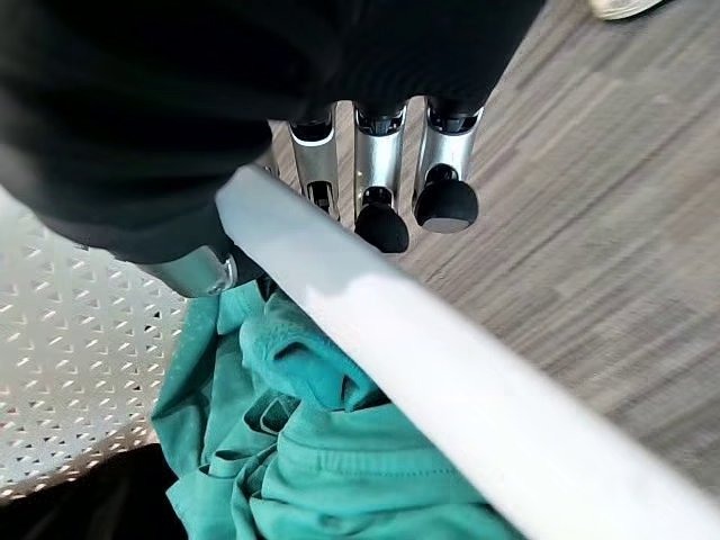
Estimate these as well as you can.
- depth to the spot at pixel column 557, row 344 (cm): 69.3
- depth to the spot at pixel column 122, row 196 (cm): 6.2
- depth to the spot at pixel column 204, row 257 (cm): 9.1
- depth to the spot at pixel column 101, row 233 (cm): 7.0
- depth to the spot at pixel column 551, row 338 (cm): 70.2
